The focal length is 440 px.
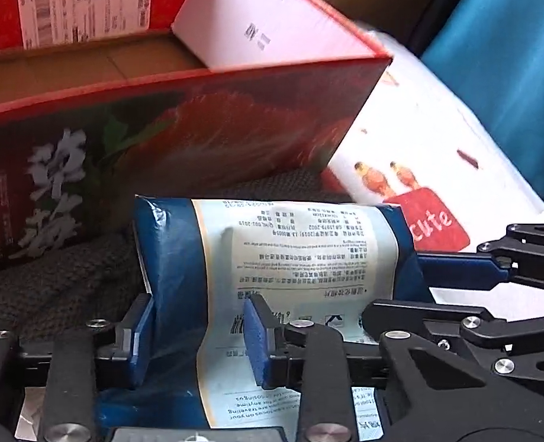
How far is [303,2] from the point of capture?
1.121 ft

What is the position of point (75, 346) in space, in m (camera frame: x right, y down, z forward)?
(-0.042, 0.028, 0.087)

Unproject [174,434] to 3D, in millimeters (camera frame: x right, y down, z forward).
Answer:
(-14, 33, 62)

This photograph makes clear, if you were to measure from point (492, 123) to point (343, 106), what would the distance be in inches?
16.79

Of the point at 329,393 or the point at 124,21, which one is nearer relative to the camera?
the point at 329,393

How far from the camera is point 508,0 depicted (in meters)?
0.505

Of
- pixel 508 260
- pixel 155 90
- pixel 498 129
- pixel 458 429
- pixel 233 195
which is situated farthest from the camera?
pixel 498 129

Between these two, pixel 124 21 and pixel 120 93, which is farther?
pixel 124 21

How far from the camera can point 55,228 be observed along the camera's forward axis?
20.7 centimetres

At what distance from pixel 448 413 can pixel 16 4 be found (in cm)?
39.1

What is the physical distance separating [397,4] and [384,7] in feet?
0.116

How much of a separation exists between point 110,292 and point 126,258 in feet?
0.072

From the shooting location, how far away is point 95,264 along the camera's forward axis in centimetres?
21.9

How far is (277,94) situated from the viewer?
244 millimetres

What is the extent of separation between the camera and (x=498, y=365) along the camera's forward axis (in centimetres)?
13.5

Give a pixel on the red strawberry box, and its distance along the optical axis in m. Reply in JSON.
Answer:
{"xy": [145, 85], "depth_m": 0.174}

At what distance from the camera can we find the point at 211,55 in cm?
40.5

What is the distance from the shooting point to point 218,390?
153 millimetres
